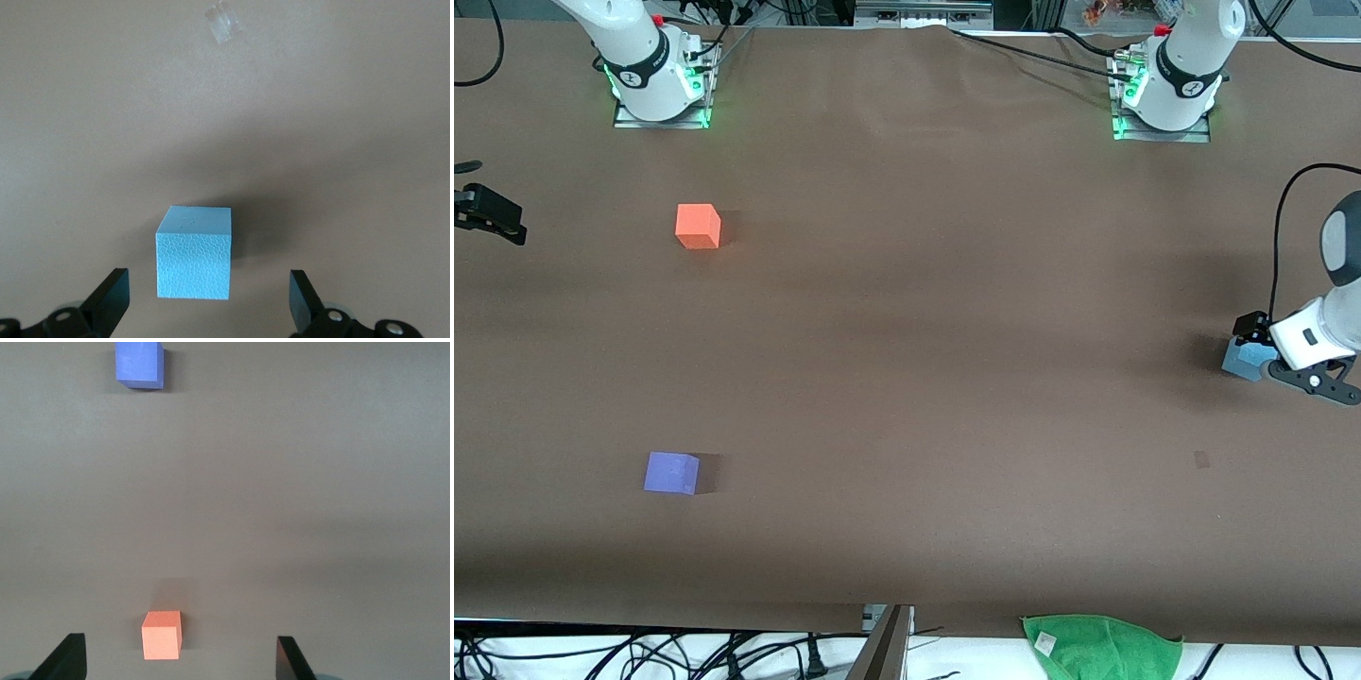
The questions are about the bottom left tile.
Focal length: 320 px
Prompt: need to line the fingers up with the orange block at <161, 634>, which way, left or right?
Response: left

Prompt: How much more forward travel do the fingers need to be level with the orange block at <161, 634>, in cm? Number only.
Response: 36.9

